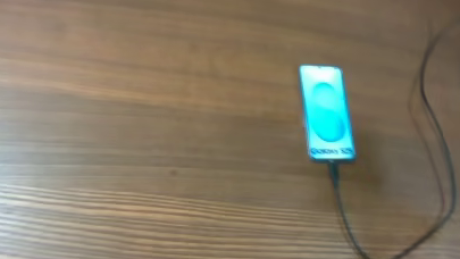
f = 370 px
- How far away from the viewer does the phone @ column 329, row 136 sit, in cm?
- 52.7 centimetres
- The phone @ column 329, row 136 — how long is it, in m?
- 0.145 metres
